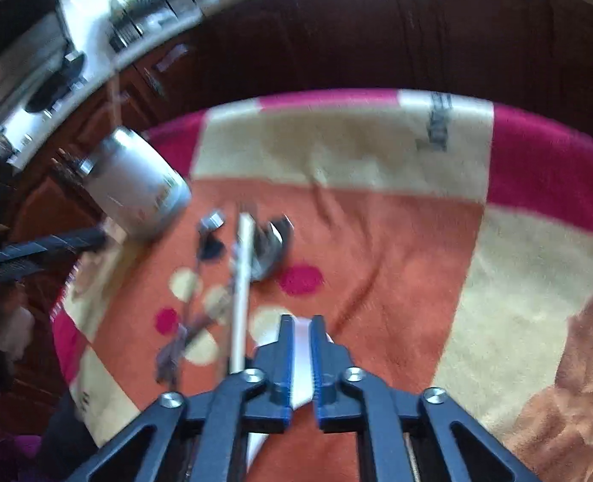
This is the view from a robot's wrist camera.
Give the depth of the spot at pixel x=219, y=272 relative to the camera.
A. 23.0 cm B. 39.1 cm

A

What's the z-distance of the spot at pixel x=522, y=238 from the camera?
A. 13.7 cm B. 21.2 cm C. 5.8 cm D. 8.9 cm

A

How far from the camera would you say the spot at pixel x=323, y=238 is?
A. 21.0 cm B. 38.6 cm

A

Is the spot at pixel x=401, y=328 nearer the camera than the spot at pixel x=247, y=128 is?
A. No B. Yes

B

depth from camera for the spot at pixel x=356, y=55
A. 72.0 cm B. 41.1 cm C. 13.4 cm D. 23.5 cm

A

